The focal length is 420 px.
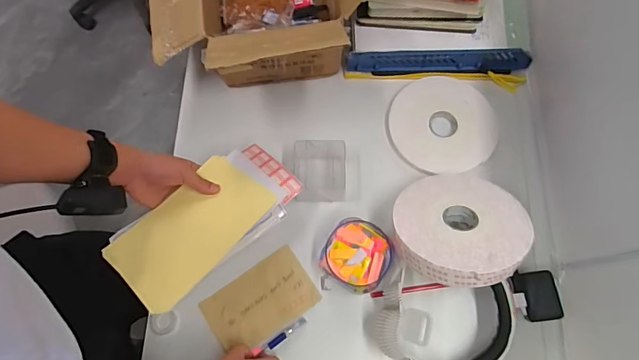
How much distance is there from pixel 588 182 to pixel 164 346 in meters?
0.709

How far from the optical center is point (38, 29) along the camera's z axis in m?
1.516

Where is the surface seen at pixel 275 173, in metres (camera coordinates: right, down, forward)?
(-0.064, -0.010, 0.614)

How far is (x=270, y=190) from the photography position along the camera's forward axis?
59.5cm

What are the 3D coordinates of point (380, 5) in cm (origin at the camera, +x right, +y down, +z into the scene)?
(9.7, -28.0, 67.0)

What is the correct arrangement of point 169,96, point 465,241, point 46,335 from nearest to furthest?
point 46,335 < point 465,241 < point 169,96

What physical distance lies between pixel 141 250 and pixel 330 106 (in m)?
0.389

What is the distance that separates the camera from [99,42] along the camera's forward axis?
1.543 metres

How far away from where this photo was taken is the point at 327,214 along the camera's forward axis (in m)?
0.681

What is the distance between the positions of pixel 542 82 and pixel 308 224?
0.467 metres

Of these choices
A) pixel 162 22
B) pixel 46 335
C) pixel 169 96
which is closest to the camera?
pixel 46 335

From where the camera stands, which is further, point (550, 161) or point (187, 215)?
point (550, 161)

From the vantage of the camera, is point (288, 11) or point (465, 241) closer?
point (465, 241)

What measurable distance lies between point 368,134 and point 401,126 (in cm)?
5.9

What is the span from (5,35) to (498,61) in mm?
1658

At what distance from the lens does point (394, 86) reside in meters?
0.741

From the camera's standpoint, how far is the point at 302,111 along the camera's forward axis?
2.468 ft

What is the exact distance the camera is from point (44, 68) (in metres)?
1.533

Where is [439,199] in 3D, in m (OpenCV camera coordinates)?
(0.174, 0.029, 0.611)

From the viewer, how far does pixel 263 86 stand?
755 millimetres

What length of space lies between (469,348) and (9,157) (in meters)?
0.618

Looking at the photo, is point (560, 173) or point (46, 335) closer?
point (46, 335)

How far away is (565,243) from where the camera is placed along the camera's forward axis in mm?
658
